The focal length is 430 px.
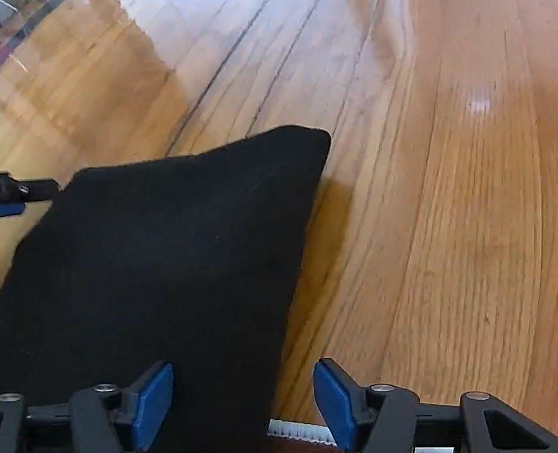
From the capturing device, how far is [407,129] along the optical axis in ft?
0.802

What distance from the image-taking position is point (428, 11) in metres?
0.308

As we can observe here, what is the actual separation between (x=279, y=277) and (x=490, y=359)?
0.098m

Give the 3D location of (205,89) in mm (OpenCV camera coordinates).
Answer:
(-61, -118, 356)

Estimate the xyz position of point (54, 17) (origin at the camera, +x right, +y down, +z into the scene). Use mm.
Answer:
(-565, -560, 923)

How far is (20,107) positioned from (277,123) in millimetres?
514

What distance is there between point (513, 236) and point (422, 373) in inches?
3.07

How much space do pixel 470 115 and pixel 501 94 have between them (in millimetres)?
29

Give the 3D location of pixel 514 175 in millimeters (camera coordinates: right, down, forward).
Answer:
(122, -29, 201)

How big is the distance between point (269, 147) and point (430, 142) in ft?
0.299

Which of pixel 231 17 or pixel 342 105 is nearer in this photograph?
pixel 342 105

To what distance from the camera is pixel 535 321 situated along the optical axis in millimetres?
159

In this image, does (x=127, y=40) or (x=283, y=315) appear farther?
(x=127, y=40)

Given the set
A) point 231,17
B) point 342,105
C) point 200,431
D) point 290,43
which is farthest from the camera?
point 231,17

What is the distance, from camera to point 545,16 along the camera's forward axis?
10.23 inches

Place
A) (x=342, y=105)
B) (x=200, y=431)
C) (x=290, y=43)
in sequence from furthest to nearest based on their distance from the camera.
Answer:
(x=290, y=43) > (x=342, y=105) > (x=200, y=431)

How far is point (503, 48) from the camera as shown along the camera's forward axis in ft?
0.838

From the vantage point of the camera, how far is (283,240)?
0.647ft

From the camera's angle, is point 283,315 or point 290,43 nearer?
point 283,315

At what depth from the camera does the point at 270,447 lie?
6.19 inches

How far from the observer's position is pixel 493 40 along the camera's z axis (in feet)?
0.863

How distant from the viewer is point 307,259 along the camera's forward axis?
0.210 metres

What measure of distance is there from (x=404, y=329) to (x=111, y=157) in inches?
11.30
